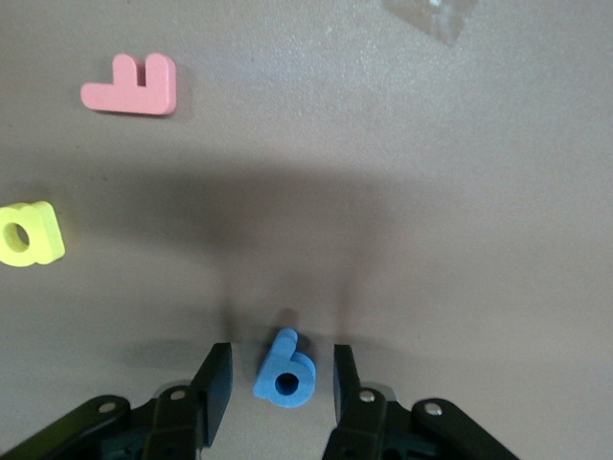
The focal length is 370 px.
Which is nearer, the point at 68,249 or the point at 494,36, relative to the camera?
the point at 494,36

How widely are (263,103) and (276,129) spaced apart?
11 millimetres

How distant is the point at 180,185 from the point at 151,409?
0.080 metres

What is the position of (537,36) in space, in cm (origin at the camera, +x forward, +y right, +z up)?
(13.0, 8.1, 6.9)

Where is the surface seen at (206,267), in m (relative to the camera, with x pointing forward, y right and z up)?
(0.154, -0.043, -0.015)

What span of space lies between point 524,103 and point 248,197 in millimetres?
109

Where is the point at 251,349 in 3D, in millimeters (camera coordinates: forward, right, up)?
(164, -25, -52)

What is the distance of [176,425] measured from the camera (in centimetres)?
10.1

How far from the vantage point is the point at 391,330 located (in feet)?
0.525

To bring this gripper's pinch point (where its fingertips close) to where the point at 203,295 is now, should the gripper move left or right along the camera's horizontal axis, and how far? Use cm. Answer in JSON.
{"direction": "left", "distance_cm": 3.4}

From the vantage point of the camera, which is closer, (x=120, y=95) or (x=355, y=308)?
(x=120, y=95)

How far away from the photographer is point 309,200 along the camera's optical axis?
14.6cm

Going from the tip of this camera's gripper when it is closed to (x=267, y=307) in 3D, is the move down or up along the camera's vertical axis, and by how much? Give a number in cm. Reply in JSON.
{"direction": "up", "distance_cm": 2.8}

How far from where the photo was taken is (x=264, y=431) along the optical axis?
0.575ft

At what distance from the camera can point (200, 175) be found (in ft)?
0.472

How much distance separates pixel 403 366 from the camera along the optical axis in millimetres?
165

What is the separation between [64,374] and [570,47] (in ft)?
0.808

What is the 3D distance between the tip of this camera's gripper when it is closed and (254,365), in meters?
0.014

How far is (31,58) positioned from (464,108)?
160 mm

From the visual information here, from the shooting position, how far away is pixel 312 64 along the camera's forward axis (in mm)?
133

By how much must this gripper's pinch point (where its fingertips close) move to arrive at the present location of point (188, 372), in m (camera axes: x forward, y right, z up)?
(0.003, -0.044, -0.004)

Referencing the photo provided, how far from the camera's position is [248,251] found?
15.2 cm

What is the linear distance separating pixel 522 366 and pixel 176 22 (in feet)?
0.651

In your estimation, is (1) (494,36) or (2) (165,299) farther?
(2) (165,299)

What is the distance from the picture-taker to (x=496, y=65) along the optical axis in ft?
0.434
